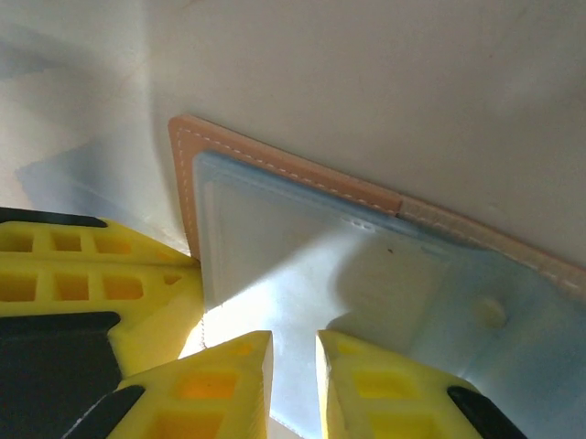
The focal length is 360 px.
Depth to the spot at (94, 103), please. Round it. Reply in plain English. -> The camera is 4 inches from the spot at (94, 103).
Looking at this photo, what's the depth of the spot at (295, 355)? Round it. Reply in plain English. -> Around 4 inches.
How much distance lies between the small round bump located at (490, 311) and the spot at (137, 268), point to point? Round it. Reply in plain English. -> It comes to 4 inches.
the camera and the spot at (344, 85) less than 4.8 inches apart? -> Yes
The spot at (137, 268) — depth? Round it. Reply in plain English. -> It's roughly 4 inches from the lens.
At what distance from the camera does the spot at (243, 134) appear? Round it. Reply in plain English. -> I'd estimate 3 inches.
